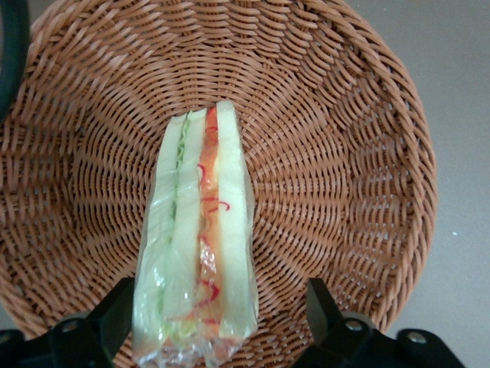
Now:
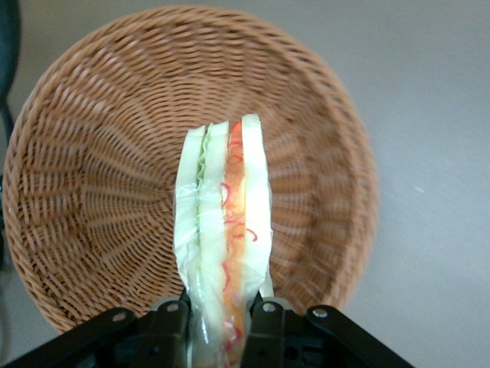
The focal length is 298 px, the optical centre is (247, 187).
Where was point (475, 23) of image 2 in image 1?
out of view
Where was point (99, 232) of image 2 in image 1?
[89, 212]
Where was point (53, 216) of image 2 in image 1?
[35, 184]
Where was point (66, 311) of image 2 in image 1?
[35, 304]
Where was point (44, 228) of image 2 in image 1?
[21, 197]
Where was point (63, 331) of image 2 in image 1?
[25, 328]
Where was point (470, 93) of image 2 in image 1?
out of view
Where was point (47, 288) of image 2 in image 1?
[14, 273]
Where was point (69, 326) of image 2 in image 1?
[34, 324]
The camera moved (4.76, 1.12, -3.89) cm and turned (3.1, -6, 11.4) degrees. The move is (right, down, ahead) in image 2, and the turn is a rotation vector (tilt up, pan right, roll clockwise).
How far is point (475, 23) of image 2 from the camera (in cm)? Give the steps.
Match in image 1: out of view, so can't triangulate
Depth: about 25.1 cm
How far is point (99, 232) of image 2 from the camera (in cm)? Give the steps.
Match in image 1: (89, 212)
Lens distortion: small
With the camera's turn undone = (89, 212) rotated by (-3.1, 6, -11.4) degrees = (135, 253)
Parallax in x = 135 - 99 = 36 px
Pixels from centre = 135 - 247 = -112 px
Depth = (focal length * move right - pixels from centre * move ahead) / parallax = (298 * 4.76 - (-112) * (-3.89)) / 36 = (1418.48 - 435.68) / 36 = 982.8 / 36 = 27.3 cm
